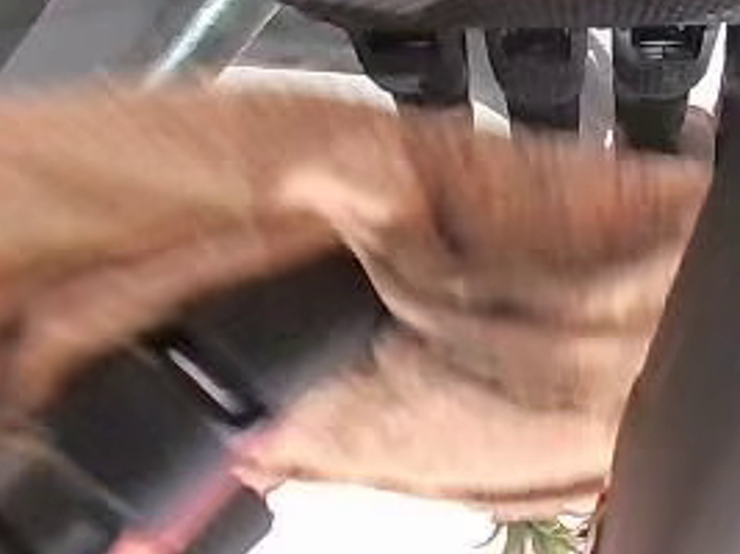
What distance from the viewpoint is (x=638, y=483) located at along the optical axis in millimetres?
86

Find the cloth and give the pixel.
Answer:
[223,209]

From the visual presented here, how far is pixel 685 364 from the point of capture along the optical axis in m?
0.077

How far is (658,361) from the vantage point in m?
0.083

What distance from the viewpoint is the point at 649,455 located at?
0.084 m

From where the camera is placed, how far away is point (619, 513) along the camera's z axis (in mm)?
92

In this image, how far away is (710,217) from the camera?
73 millimetres

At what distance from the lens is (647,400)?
0.086m
